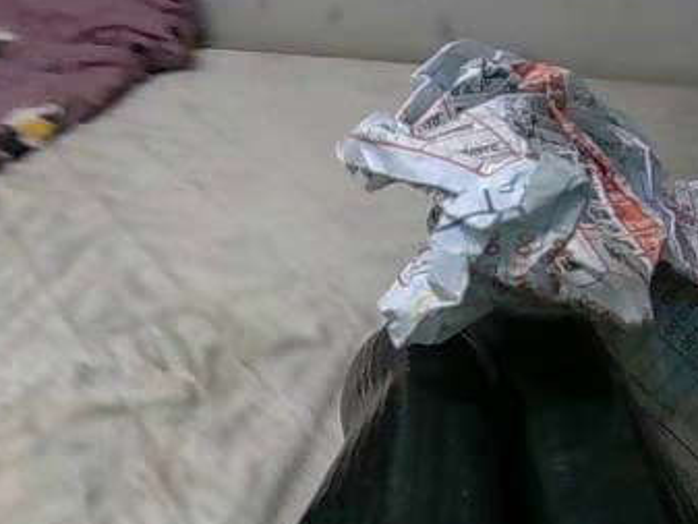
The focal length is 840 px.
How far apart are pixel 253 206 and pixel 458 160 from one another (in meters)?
0.761

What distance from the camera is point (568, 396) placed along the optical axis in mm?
68

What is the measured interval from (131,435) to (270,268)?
0.227 m

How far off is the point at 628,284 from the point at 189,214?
773mm

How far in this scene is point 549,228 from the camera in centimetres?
7.3

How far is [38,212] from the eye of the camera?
839 millimetres

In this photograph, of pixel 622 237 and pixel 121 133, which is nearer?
pixel 622 237

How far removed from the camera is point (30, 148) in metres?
0.982

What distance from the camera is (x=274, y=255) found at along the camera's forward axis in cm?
74.5

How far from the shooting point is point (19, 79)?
1.104 meters

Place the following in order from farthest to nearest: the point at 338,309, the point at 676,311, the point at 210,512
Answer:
the point at 338,309 > the point at 210,512 > the point at 676,311

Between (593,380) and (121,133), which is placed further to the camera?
(121,133)

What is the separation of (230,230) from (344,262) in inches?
4.89

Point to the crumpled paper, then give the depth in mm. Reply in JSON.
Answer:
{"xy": [576, 239], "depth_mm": 74}

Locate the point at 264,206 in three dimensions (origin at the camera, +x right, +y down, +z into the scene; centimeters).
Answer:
(-8.2, -5.4, 83.4)

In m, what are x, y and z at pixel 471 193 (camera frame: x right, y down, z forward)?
(0.011, -0.006, 0.075)

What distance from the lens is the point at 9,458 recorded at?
0.523 metres

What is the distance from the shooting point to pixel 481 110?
3.48 inches
